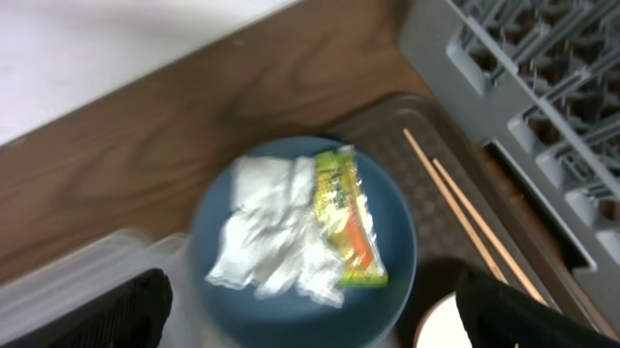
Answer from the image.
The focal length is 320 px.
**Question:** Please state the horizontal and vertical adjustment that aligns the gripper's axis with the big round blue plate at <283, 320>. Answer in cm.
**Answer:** left 2.8, down 18.8

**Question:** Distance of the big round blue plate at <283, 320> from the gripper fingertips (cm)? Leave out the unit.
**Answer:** 23.5

